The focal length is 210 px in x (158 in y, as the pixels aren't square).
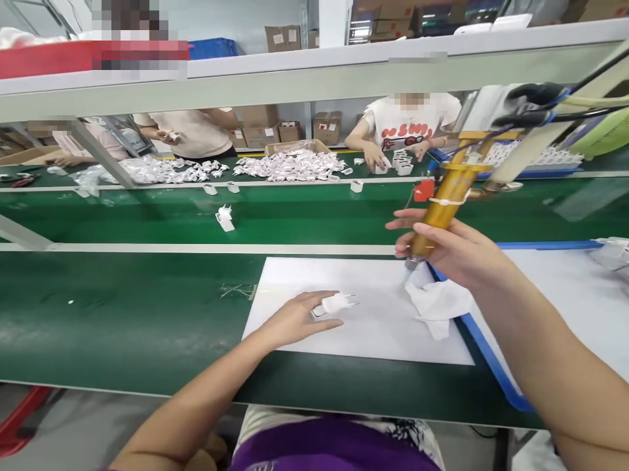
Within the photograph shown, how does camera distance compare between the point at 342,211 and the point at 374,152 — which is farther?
the point at 374,152

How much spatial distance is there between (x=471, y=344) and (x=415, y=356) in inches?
3.85

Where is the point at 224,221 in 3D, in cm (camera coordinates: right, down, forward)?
(-25.9, -5.3, 59.2)

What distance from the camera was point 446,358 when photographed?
348 mm

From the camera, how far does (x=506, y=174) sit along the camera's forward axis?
7.68 inches

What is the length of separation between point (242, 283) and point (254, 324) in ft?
0.397

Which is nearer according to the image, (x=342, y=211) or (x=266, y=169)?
(x=342, y=211)

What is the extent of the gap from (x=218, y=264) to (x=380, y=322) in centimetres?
38.8

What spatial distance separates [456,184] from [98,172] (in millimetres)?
1256

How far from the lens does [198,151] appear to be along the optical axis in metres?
1.025

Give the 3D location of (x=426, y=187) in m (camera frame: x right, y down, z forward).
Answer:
(0.111, -0.065, 0.224)

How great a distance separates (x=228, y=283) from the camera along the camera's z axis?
469mm

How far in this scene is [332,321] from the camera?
0.328 m

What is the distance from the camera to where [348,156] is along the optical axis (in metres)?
0.993

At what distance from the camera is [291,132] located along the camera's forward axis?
268.8cm

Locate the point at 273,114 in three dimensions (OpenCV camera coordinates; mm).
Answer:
(-532, -2034, 2643)

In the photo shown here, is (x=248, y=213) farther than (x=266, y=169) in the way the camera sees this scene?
No

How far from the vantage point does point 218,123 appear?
0.924 meters

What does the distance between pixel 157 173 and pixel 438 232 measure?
3.650 ft

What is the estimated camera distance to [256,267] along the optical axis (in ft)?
1.633

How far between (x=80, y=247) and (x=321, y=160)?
928mm
